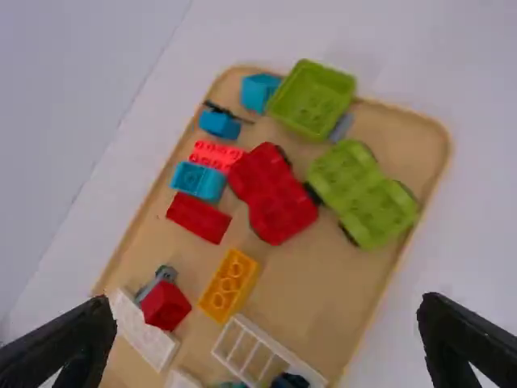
Q: If the green box-shaped block seen at (311, 99) and the small red block seen at (165, 305) were packed in a box in reverse order from how the photo shows them, which side would the small red block seen at (165, 305) be on, right or left?
A: right
Q: Once the picture is rotated 180 degrees, which would have the smaller top-origin y pixel value, the green box-shaped block seen at (311, 99) or the yellow block seen at (229, 285)?
A: the yellow block
Q: From the camera's view, to catch the green box-shaped block seen at (311, 99) before it topples sideways into the small red block seen at (165, 305), put the support on its right or left side?
A: left
